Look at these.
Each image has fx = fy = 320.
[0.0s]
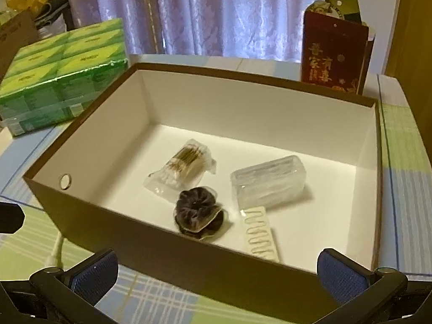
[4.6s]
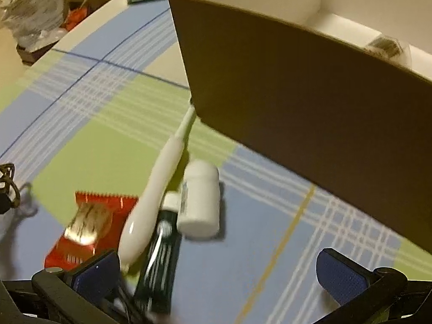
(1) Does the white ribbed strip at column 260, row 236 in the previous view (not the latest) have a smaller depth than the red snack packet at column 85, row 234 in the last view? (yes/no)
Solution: No
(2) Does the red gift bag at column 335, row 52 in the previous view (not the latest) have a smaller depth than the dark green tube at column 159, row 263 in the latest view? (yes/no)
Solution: No
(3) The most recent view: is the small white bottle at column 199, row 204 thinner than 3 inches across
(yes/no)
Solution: Yes
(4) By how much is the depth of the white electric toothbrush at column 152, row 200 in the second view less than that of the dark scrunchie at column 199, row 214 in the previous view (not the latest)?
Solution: 5.3 inches
